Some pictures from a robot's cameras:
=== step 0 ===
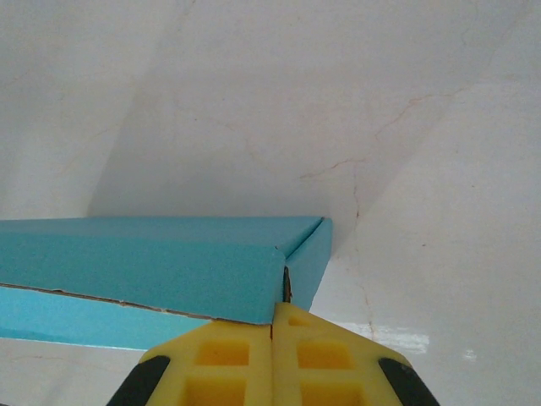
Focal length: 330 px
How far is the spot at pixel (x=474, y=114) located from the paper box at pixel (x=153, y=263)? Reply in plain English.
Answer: The 3D distance between the spot at pixel (x=474, y=114) and the paper box at pixel (x=153, y=263) comes to 0.191 meters.
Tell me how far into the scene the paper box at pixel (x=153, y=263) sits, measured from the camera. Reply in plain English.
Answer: The paper box at pixel (x=153, y=263) is at a depth of 0.110 meters.
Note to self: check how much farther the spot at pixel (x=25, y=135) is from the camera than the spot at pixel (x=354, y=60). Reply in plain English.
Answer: Subtracting the depth of the spot at pixel (x=354, y=60) from that of the spot at pixel (x=25, y=135) gives 0.075 meters.
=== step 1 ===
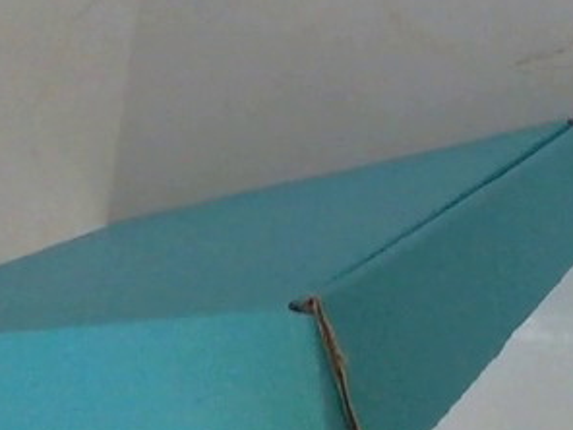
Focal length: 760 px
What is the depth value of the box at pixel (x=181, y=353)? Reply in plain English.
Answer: From the lens, the box at pixel (x=181, y=353) is about 0.114 meters away.
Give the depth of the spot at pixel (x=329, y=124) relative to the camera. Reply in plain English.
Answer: The spot at pixel (x=329, y=124) has a depth from the camera of 0.239 meters.
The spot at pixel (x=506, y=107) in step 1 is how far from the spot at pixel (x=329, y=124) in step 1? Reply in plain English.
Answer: Between the spot at pixel (x=329, y=124) in step 1 and the spot at pixel (x=506, y=107) in step 1, the distance is 0.058 meters.
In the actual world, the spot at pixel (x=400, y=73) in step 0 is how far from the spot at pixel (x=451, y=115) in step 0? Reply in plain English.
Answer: In the real scene, the spot at pixel (x=400, y=73) in step 0 and the spot at pixel (x=451, y=115) in step 0 are separated by 0.040 meters, point to point.
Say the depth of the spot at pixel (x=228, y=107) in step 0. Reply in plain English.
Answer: The depth of the spot at pixel (x=228, y=107) in step 0 is 0.231 meters.
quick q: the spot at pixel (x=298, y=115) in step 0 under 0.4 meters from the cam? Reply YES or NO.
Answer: YES
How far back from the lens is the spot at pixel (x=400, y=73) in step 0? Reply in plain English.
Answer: The image puts the spot at pixel (x=400, y=73) in step 0 at a depth of 0.200 meters.
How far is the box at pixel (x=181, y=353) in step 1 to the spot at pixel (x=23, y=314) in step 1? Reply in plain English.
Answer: The estimated distance from the spot at pixel (x=23, y=314) in step 1 to the box at pixel (x=181, y=353) in step 1 is 0.058 meters.
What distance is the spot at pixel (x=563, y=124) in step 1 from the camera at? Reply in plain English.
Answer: From where the picture was taken, the spot at pixel (x=563, y=124) in step 1 is about 0.187 meters away.
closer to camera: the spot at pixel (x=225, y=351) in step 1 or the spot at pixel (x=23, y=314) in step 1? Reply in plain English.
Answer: Of the spot at pixel (x=225, y=351) in step 1 and the spot at pixel (x=23, y=314) in step 1, the shallower in depth is the spot at pixel (x=225, y=351) in step 1.
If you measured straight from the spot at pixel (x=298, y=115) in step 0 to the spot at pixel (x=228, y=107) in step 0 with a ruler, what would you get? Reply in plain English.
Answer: The distance of the spot at pixel (x=298, y=115) in step 0 from the spot at pixel (x=228, y=107) in step 0 is about 0.050 meters.
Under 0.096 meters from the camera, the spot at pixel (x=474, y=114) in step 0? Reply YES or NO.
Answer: NO
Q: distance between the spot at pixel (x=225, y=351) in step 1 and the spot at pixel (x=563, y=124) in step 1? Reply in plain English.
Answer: Measured in 3D, the distance from the spot at pixel (x=225, y=351) in step 1 to the spot at pixel (x=563, y=124) in step 1 is 0.119 meters.
